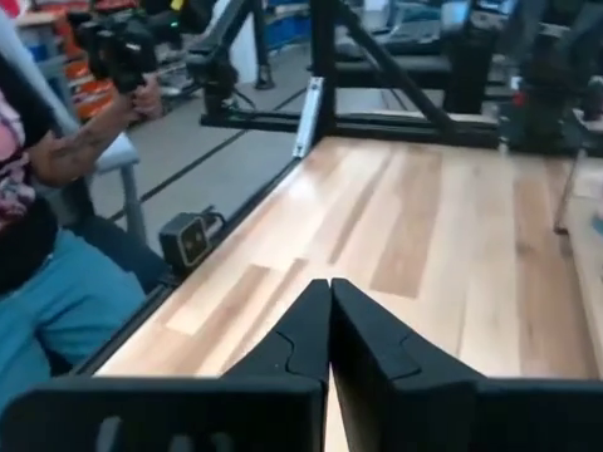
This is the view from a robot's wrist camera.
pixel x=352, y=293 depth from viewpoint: 0.097 meters
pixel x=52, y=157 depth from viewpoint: 0.737 meters
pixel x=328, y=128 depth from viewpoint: 0.789 meters
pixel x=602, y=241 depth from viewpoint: 0.395 meters
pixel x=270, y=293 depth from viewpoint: 0.419 meters
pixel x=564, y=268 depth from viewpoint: 0.435 meters
